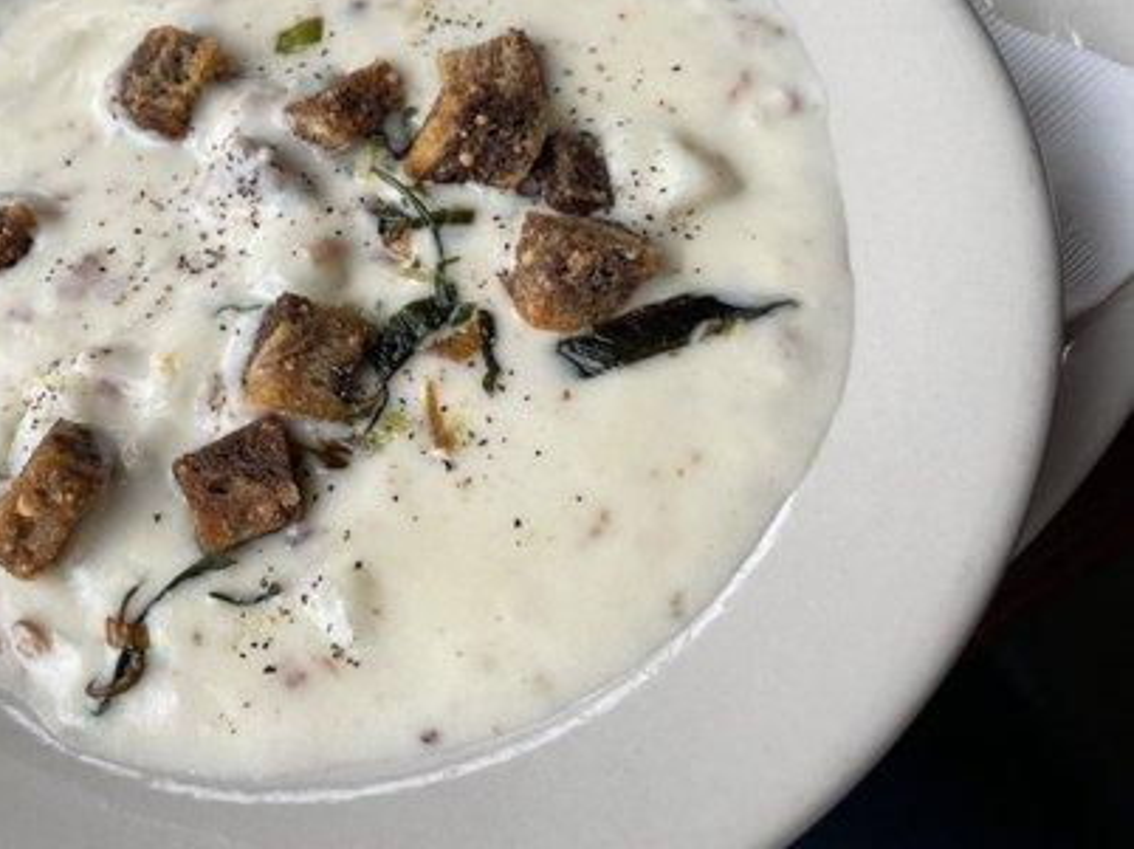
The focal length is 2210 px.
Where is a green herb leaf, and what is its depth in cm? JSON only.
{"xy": [655, 331], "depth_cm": 31.1}
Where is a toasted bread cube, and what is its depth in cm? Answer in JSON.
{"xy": [483, 117], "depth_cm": 32.6}
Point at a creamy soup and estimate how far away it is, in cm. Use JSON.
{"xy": [258, 212], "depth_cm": 33.6}
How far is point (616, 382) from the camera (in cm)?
30.9
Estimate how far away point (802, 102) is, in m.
0.325
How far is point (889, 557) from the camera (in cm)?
28.3
